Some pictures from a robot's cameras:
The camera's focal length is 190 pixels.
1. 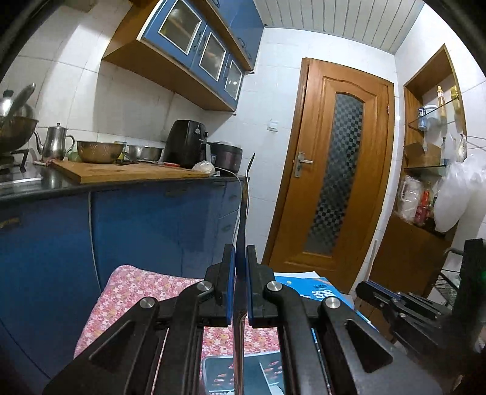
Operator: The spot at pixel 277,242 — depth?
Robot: Approximately 1.40m.
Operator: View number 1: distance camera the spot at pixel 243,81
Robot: Its depth is about 1.41m.
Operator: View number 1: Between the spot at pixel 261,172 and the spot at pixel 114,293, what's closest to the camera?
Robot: The nearer one is the spot at pixel 114,293.
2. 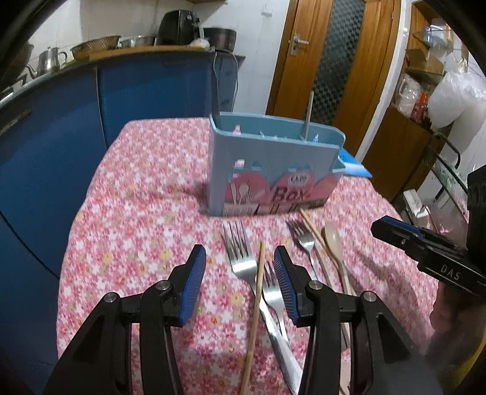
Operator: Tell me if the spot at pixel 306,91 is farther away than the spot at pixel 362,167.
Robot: yes
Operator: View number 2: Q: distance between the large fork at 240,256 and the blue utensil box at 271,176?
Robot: Approximately 0.09m.
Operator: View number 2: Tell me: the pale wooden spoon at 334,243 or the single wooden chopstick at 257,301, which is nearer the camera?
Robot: The closer one is the single wooden chopstick.
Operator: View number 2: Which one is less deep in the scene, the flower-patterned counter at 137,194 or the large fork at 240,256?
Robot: The large fork.
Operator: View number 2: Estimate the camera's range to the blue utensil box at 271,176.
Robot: Looks like 0.20m.
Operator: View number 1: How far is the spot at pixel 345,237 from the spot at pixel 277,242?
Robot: About 0.56m apart.
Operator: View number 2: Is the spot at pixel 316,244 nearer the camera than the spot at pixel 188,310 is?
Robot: no
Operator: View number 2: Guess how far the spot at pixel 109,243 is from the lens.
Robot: That's 0.17m.
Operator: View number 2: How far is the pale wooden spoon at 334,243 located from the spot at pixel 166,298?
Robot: That's roughly 0.21m.
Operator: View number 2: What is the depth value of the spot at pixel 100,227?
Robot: 0.18m, roughly.
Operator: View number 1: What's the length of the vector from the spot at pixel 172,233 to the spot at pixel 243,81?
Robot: Roughly 1.41m.
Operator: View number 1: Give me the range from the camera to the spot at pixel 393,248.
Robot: Depth: 0.95m.
